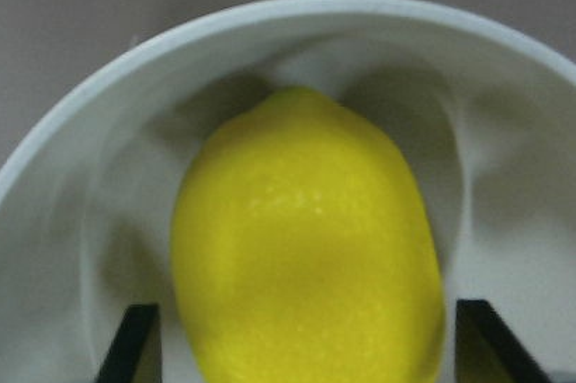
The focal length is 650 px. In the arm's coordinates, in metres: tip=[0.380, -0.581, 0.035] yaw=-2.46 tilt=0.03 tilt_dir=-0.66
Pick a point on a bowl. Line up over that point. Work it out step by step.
Bowl: at (565, 218)
Where the gripper would land: (305, 330)
Gap right in the picture: about 0.075 m
Gap up in the picture: about 0.019 m
Picture right, in the arm's axes = (cos(yaw), sin(yaw)) = (cos(-2.46), sin(-2.46)) = (-0.777, -0.630)
Picture up, in the arm's axes = (-sin(yaw), cos(yaw)) = (0.630, -0.777)
Move = gap right * picture right + gap up * picture up = 0.075 * (-0.777, -0.630) + 0.019 * (0.630, -0.777) = (-0.046, -0.062) m
Target = tip + move = (0.380, -0.581) + (-0.046, -0.062) = (0.334, -0.643) m
Length of the move = sqrt((-0.046)^2 + (-0.062)^2) = 0.077 m
Lined up before moving (within 0.02 m)? 0.077 >= 0.02, so no
